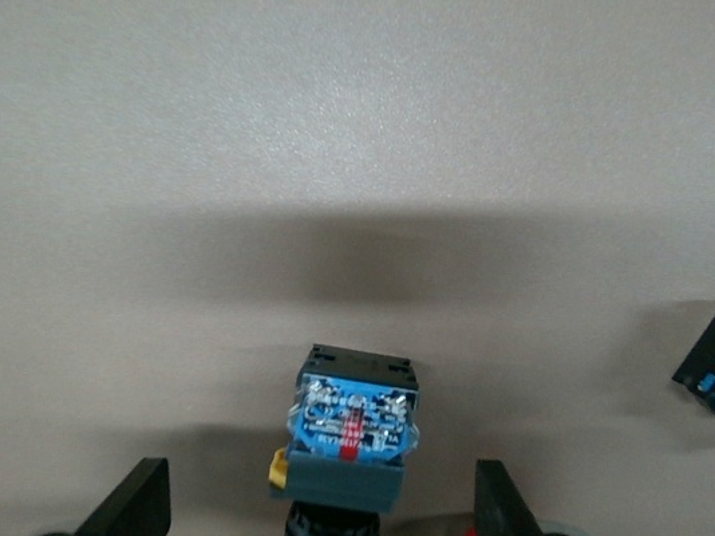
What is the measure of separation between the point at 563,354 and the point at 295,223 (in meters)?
0.098

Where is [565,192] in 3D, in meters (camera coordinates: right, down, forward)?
(0.066, -0.024, 0.164)

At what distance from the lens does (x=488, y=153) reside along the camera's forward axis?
162mm

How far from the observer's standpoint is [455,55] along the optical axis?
0.517 feet

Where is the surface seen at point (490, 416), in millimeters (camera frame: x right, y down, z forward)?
(45, 50, 175)

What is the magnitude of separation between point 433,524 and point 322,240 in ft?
0.353

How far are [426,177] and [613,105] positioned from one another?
61 millimetres

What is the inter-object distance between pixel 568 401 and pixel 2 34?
0.214 meters

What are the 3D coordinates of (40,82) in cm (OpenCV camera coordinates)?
(-9.8, -5.7, 15.9)

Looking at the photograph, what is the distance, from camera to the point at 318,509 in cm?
15.3

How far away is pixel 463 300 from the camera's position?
0.169 meters

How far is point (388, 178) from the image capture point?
16.3 centimetres

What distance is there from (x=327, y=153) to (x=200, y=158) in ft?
0.131

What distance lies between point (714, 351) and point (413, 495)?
0.357 ft

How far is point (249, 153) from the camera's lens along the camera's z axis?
6.38 inches

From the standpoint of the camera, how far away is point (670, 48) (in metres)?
0.157

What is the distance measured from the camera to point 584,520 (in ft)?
0.593

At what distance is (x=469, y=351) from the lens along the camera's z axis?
17.2cm

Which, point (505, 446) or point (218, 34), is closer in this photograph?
point (218, 34)
